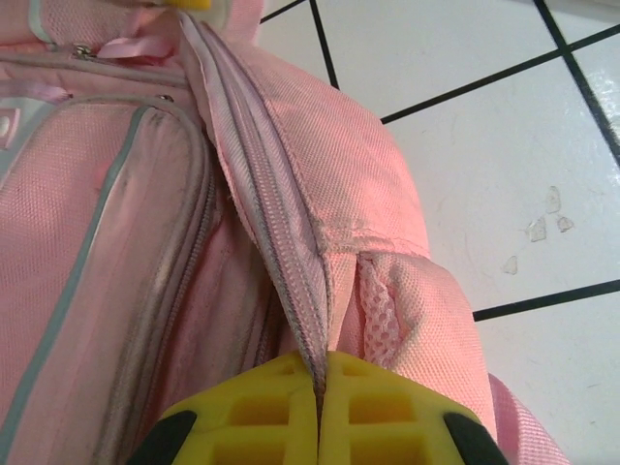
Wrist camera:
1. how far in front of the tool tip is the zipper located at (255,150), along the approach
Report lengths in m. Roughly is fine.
0.04
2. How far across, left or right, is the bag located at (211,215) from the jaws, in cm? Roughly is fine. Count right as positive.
-4
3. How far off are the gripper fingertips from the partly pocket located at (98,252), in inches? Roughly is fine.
5
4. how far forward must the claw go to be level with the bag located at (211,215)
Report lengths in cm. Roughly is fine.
7
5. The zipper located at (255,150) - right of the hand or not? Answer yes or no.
No.
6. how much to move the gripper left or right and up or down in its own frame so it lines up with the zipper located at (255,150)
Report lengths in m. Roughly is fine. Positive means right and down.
(-0.02, -0.04)
